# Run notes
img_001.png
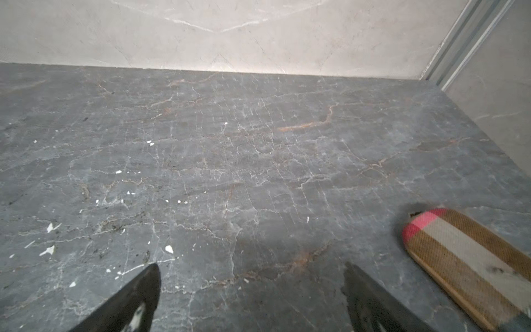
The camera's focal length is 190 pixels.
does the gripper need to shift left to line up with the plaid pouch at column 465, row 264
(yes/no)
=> no
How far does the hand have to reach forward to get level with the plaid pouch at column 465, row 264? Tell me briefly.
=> 29 mm from the fingertips.
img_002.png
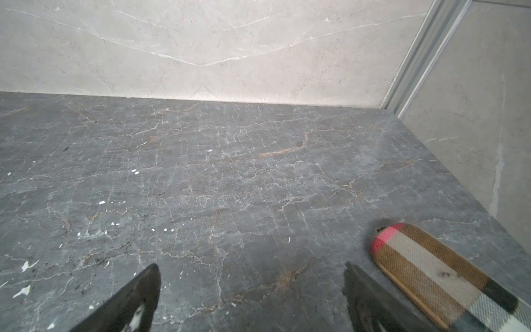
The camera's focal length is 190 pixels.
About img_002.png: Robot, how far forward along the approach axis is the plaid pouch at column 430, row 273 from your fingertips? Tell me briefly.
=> 40 mm.
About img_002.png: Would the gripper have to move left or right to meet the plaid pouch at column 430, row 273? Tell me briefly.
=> Right, judging by the image.
